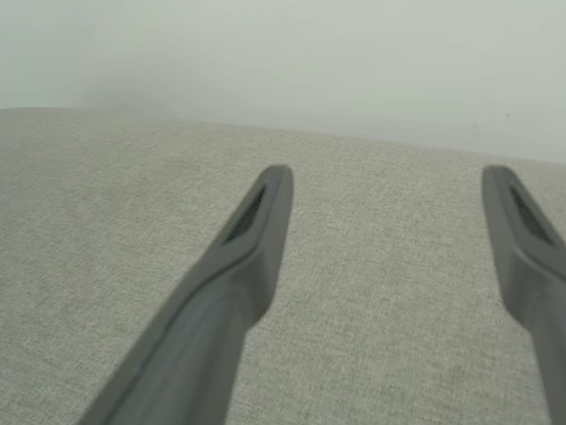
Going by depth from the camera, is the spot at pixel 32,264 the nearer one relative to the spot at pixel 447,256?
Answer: No
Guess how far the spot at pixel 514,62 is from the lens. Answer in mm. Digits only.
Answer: 491
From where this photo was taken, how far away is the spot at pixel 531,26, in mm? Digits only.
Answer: 461
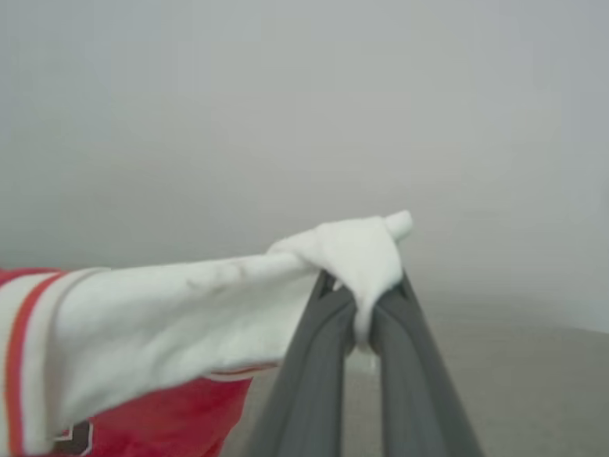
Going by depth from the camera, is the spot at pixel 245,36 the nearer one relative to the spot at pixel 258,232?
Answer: Yes
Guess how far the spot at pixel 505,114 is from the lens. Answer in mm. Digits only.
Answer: 419
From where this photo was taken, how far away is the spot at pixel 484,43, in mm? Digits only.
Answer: 385
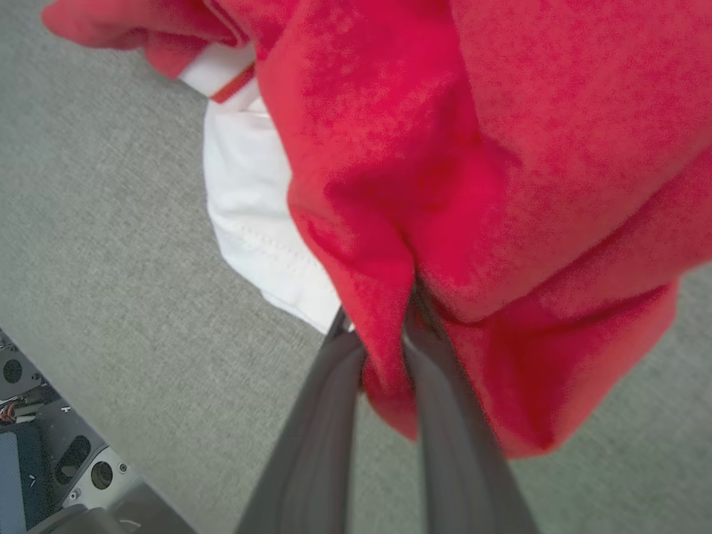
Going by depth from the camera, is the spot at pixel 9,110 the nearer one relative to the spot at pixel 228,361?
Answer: No
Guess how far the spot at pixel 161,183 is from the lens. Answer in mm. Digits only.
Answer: 139
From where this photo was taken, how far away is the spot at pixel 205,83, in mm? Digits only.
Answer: 112
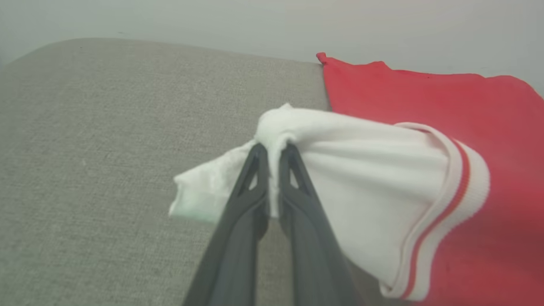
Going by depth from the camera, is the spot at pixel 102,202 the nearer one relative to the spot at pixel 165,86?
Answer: Yes
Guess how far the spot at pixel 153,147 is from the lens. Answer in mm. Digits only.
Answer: 239
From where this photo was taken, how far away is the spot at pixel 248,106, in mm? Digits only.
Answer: 295
